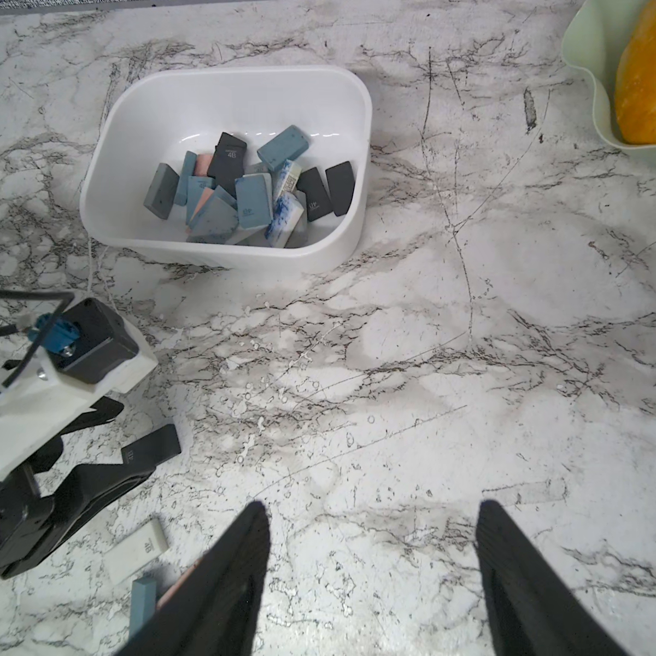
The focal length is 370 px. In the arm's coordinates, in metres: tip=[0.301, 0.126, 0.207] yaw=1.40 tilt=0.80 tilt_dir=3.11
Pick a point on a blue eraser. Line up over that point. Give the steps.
Blue eraser: at (288, 144)
Where the gripper would land: (414, 479)
Gap right in the picture ≈ -0.114 m
Gap up in the picture ≈ 0.283 m
Picture right, in the arm's axes = (cos(yaw), sin(yaw)) = (cos(1.40), sin(1.40)) = (0.170, 0.985)
Picture up, in the arm's axes = (-sin(yaw), cos(yaw)) = (-0.985, 0.170)
Move = gap right · picture right + gap up · picture up = -0.114 · (0.170, 0.985) + 0.283 · (-0.985, 0.170) = (-0.298, -0.064) m
Target = tip + move = (0.301, 0.126) + (-0.298, -0.064) = (0.003, 0.062) m
Length of the move = √((-0.298)² + (-0.064)²) = 0.305 m
Already lined up (within 0.02 m)? 0.305 ≥ 0.02, so no
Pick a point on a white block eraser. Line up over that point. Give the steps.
White block eraser: at (128, 556)
Where the gripper would land: (414, 479)
Gap right in the picture ≈ -0.225 m
Gap up in the picture ≈ -0.056 m
Picture right, in the arm's axes = (cos(yaw), sin(yaw)) = (cos(1.40), sin(1.40)) = (0.170, 0.985)
Picture up, in the arm's axes = (-sin(yaw), cos(yaw)) = (-0.985, 0.170)
Move = gap right · picture right + gap up · picture up = -0.225 · (0.170, 0.985) + (-0.056) · (-0.985, 0.170) = (0.017, -0.231) m
Target = tip + move = (0.301, 0.126) + (0.017, -0.231) = (0.318, -0.105) m
Length of the move = √(0.017² + (-0.231)²) = 0.232 m
Already lined up (within 0.02 m)? 0.232 ≥ 0.02, so no
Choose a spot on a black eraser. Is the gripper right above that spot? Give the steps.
Black eraser: at (310, 183)
Where the gripper would land: (414, 479)
Gap right in the picture ≈ -0.090 m
Gap up in the picture ≈ 0.242 m
Picture right, in the arm's axes = (cos(yaw), sin(yaw)) = (cos(1.40), sin(1.40)) = (0.170, 0.985)
Picture up, in the arm's axes = (-sin(yaw), cos(yaw)) = (-0.985, 0.170)
Move = gap right · picture right + gap up · picture up = -0.090 · (0.170, 0.985) + 0.242 · (-0.985, 0.170) = (-0.254, -0.048) m
Target = tip + move = (0.301, 0.126) + (-0.254, -0.048) = (0.047, 0.078) m
Length of the move = √((-0.254)² + (-0.048)²) = 0.258 m
Lined up (within 0.02 m)? 0.258 ≥ 0.02, so no
